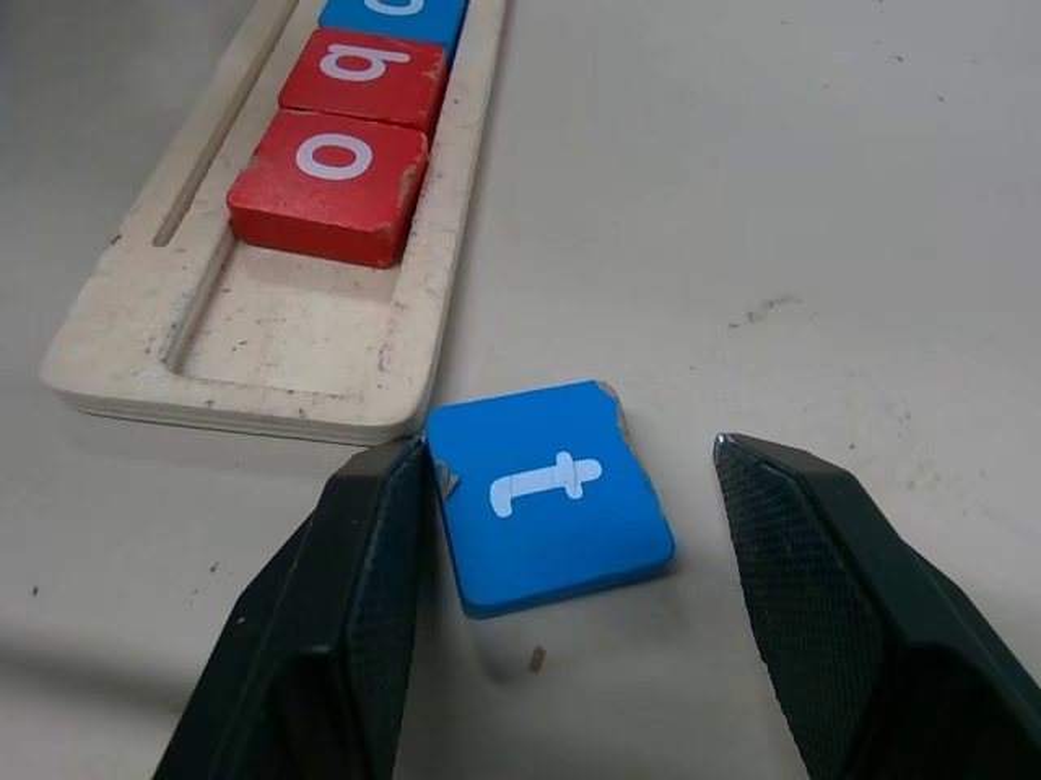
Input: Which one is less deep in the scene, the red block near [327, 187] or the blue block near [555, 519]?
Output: blue block
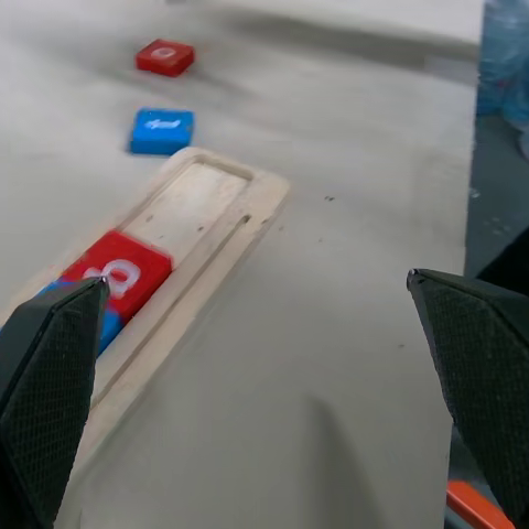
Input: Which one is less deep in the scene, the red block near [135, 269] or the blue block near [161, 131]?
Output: red block
